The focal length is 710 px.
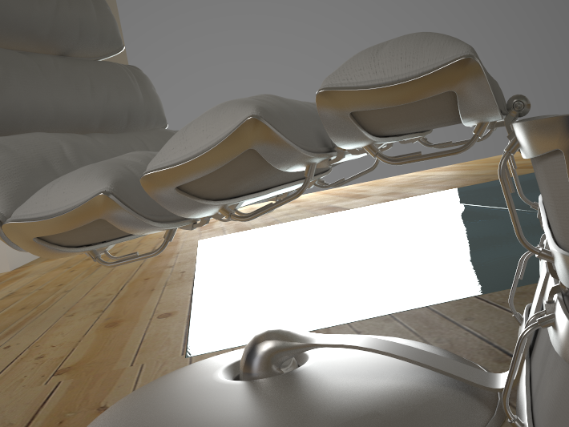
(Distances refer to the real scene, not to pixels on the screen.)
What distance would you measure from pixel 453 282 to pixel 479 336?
41cm

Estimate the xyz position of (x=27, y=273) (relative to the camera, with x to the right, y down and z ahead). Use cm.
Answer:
(-134, 31, 369)

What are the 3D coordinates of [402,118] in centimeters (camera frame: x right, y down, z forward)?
(9, -7, 56)

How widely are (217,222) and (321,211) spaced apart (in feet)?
3.43

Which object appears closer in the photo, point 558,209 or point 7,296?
point 558,209

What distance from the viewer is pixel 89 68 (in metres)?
0.98

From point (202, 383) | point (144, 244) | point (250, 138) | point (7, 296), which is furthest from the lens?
point (144, 244)

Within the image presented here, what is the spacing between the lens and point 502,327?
1.10 meters

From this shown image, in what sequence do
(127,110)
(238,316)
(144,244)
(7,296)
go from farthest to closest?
(144,244) → (7,296) → (238,316) → (127,110)

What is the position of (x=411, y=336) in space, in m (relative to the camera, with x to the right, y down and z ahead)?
(0.20, 0.19, 1.14)

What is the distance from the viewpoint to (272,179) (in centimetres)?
70

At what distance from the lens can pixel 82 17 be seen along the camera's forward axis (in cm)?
106

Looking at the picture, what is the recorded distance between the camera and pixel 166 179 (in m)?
0.59

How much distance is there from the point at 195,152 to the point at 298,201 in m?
4.87

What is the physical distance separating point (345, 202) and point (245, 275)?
7.57 feet

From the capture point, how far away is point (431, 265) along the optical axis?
1716 millimetres

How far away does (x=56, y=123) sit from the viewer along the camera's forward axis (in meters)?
0.90

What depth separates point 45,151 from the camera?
0.74 m

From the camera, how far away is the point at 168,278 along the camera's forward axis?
7.90 feet

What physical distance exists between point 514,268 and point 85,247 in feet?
3.40

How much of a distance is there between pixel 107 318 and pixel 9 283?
1.69 m

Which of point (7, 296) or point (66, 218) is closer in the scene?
point (66, 218)

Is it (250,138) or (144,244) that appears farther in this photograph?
(144,244)
